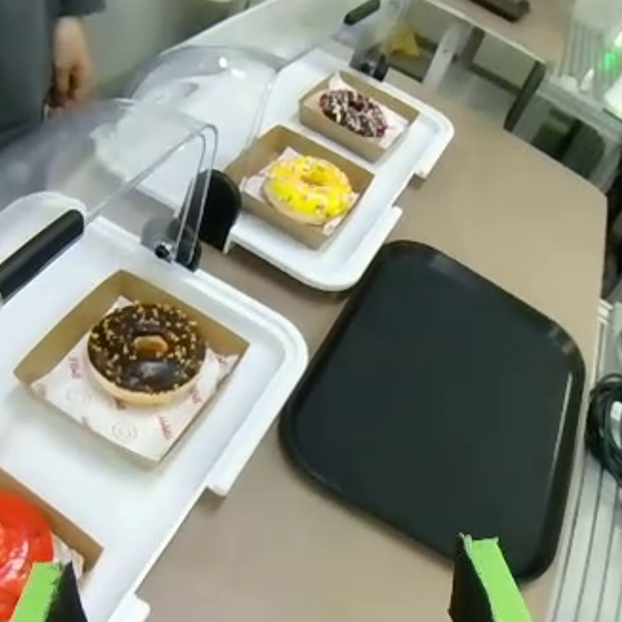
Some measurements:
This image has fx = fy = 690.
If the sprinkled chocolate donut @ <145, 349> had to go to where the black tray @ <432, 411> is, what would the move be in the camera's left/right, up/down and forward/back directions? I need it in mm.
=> 249 millimetres right / 55 millimetres down / 76 millimetres forward
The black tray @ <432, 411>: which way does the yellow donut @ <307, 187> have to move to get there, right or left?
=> Right
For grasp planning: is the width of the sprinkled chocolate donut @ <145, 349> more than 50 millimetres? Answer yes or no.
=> Yes
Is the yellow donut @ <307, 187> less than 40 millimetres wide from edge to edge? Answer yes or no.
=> No
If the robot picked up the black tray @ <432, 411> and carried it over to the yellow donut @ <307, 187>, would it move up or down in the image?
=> Up
